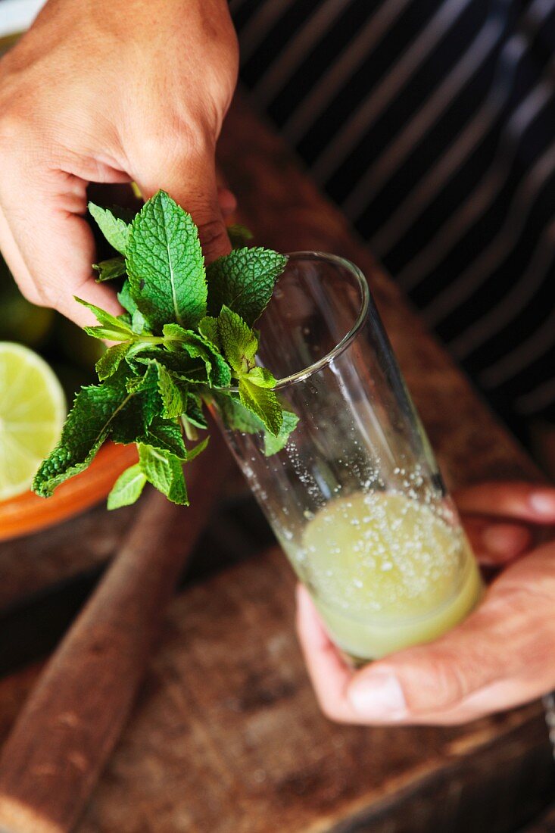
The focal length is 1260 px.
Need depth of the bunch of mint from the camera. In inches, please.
15.1
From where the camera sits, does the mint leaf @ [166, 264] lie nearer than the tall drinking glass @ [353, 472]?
Yes
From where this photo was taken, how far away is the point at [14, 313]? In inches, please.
22.5
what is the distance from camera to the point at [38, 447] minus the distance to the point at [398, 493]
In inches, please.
4.3
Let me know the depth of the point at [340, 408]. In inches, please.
16.8
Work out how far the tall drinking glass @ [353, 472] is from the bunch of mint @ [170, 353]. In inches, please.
3.8
